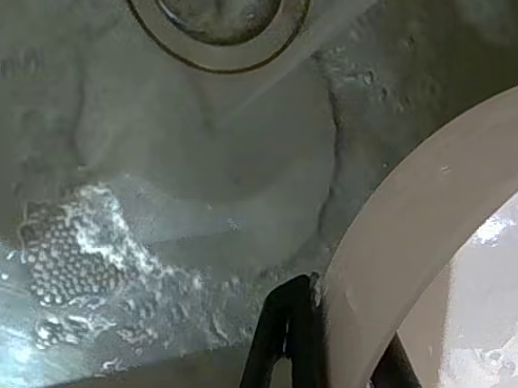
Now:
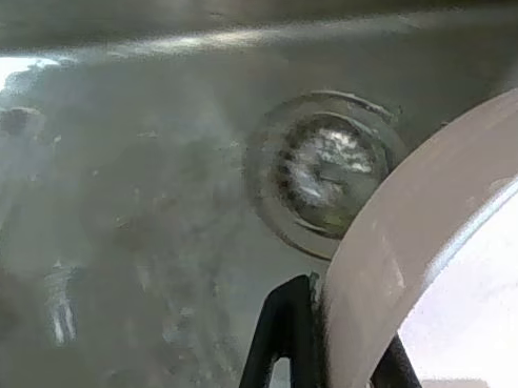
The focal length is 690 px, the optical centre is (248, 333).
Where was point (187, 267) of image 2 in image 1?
[35, 61]
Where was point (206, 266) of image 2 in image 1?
[57, 63]
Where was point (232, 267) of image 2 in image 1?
[86, 68]
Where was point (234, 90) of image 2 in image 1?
out of view
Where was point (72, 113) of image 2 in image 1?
out of view
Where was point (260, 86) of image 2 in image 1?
out of view
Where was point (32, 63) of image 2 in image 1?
out of view
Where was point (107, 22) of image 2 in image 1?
out of view
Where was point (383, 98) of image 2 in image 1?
out of view
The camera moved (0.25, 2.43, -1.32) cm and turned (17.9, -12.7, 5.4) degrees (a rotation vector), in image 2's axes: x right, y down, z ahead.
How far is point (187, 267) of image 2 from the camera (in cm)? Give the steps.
Match in image 1: (35, 61)
Lens distortion: small
Corrected for the turn = (35, 61) rotated by (-17.9, 12.7, -5.4) degrees = (191, 308)
Shift in y = 308 − 267 = 41 px
Pixels from centre = 308 − 333 = -25 px
Depth = (focal length × move down − pixels from centre × move ahead) ÷ shift = (690 × 2.43 − (-25) × (-1.32)) ÷ 41 = (1676.7 − 33) ÷ 41 = 1643.7 ÷ 41 = 40.1 cm
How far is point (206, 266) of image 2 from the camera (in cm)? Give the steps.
Match in image 1: (57, 63)
Lens distortion: small
Corrected for the turn = (57, 63) rotated by (-17.9, 12.7, -5.4) degrees = (210, 307)
Shift in y = 307 − 266 = 41 px
Pixels from centre = 307 − 333 = -26 px
Depth = (focal length × move down − pixels from centre × move ahead) ÷ shift = (690 × 2.43 − (-26) × (-1.32)) ÷ 41 = (1676.7 − 34.32) ÷ 41 = 1642.38 ÷ 41 = 40.1 cm
